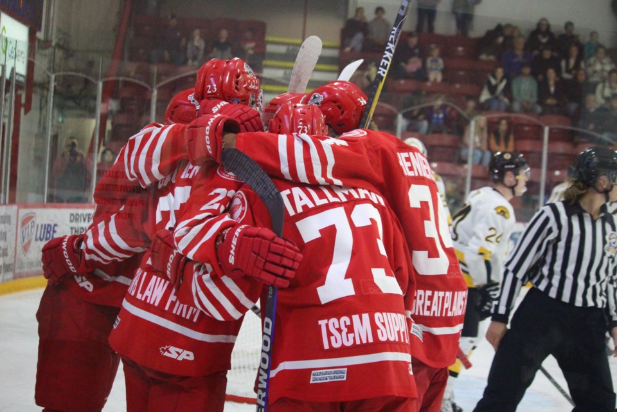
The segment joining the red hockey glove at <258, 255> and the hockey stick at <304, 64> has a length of six feet.
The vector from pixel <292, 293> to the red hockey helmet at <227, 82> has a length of four feet.
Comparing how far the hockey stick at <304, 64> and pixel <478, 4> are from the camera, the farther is pixel <478, 4>.
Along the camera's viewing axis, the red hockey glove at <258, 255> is eleven feet out.
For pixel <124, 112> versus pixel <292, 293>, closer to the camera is pixel <292, 293>.
